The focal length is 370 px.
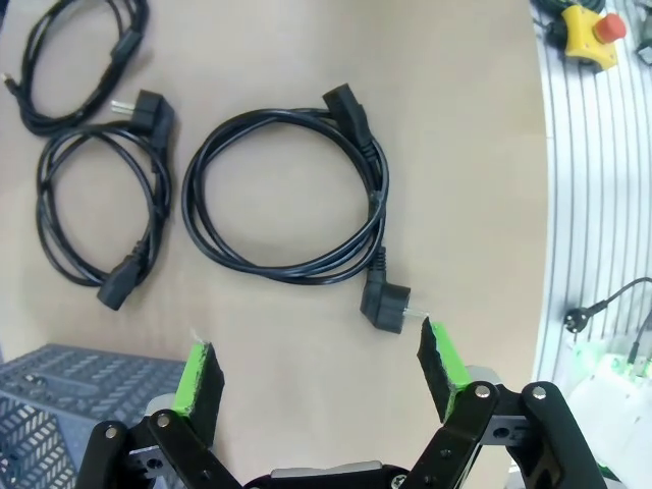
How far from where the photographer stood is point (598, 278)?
0.44 metres

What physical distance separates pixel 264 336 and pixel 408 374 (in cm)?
12.9

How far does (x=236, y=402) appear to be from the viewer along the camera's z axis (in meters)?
0.31

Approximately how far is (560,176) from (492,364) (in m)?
0.28

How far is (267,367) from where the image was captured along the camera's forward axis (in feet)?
1.01

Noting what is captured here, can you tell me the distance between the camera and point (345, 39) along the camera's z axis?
10.65 inches

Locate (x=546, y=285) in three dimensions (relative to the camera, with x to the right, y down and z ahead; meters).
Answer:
(0.296, 0.048, 0.440)

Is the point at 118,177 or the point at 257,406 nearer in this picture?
the point at 118,177

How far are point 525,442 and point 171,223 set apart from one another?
289 mm

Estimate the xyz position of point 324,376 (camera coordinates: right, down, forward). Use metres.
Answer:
(-0.003, 0.109, 0.308)

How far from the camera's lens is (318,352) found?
305mm

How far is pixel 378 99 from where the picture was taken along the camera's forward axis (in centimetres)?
27.7

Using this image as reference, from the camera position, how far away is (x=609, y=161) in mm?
418

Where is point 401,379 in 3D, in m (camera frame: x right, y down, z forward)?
(0.065, 0.114, 0.308)

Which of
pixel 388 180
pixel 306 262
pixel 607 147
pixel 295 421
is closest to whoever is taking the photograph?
pixel 388 180

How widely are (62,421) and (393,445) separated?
1.221 feet

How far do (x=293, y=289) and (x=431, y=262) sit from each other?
0.11m

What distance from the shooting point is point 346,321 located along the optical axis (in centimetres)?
30.1

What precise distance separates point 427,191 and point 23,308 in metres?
0.43

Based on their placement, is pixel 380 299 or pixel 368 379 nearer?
pixel 380 299

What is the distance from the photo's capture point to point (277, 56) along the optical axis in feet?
0.90

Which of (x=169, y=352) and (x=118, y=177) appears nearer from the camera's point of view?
(x=118, y=177)

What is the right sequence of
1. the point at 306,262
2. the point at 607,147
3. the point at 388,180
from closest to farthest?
1. the point at 388,180
2. the point at 306,262
3. the point at 607,147
